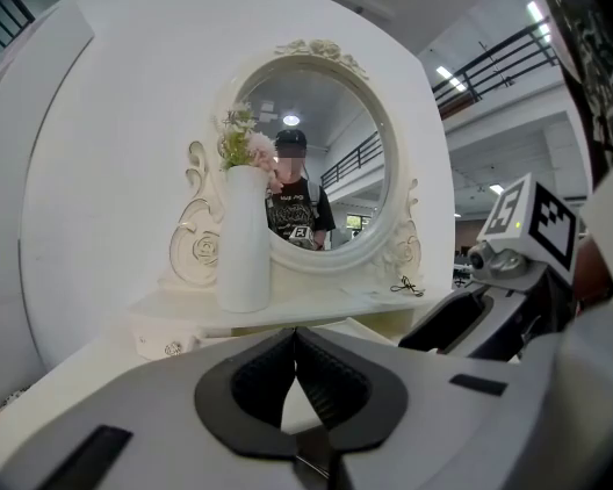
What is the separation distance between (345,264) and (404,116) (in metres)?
0.565

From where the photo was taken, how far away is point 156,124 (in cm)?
27.6

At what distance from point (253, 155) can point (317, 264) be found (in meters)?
0.256

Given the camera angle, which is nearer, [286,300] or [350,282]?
[286,300]

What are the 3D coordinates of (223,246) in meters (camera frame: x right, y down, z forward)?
(-0.131, 0.003, 0.259)

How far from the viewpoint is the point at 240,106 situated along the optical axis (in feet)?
0.719

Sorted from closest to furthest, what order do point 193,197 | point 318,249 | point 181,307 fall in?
point 181,307 → point 193,197 → point 318,249

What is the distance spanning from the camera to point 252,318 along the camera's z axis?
247 millimetres

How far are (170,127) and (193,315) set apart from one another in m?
0.403

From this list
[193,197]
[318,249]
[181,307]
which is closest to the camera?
[181,307]

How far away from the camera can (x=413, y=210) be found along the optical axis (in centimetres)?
49.1

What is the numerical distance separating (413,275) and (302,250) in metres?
0.357

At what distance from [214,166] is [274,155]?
0.439 feet

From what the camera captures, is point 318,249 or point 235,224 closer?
point 235,224

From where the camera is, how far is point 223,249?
0.848ft

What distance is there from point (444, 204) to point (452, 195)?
10.9 centimetres

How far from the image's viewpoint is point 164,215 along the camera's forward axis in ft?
0.963

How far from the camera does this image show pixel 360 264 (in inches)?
17.09

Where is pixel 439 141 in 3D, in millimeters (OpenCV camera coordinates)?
(581, -449, 599)

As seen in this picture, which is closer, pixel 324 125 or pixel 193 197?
pixel 193 197

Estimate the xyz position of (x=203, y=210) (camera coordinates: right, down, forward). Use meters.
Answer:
(-0.206, -0.070, 0.315)

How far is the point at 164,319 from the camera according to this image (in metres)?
0.194

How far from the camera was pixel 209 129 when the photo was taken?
306 mm
